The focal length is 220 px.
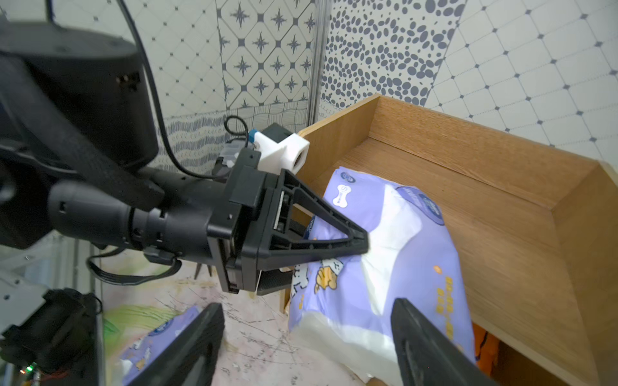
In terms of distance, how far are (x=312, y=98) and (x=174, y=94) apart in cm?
45.4

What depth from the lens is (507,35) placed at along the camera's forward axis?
1.267 feet

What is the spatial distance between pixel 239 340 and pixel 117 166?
1.480ft

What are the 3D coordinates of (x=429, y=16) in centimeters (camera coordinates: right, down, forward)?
(27.1, -35.1, 47.0)

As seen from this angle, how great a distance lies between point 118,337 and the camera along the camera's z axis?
1.390ft

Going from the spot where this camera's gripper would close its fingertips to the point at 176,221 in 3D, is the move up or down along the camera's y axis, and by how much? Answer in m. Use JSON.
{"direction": "up", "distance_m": 0.032}

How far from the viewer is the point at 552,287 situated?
0.222m

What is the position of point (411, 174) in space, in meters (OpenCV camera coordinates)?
(0.174, -0.023, 0.356)

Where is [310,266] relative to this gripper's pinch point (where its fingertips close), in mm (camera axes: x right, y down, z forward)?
(2, -4, 43)

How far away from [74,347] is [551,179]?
80.3cm

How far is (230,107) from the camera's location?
0.666 m

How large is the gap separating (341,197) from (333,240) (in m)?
0.046

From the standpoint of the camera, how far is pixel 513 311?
199 mm

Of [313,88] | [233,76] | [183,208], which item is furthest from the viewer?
[313,88]

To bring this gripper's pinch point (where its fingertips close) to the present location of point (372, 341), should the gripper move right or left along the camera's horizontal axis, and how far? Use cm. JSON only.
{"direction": "right", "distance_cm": 3.5}

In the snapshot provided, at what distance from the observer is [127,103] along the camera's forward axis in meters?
0.112

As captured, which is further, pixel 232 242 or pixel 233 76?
pixel 233 76

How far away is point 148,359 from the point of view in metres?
0.375

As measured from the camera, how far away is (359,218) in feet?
0.546

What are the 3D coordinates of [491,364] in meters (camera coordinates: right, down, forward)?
(0.215, 0.190, 0.249)

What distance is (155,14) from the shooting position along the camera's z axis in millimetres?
463

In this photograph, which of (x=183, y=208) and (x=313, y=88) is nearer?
(x=183, y=208)

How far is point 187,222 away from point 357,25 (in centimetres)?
69.4

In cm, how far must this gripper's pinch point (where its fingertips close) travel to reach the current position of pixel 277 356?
42.5

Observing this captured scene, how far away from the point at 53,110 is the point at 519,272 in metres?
0.382

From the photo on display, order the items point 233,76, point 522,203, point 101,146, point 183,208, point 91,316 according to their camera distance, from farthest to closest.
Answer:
point 233,76 > point 91,316 > point 522,203 > point 183,208 > point 101,146

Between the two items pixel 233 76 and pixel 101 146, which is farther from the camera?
pixel 233 76
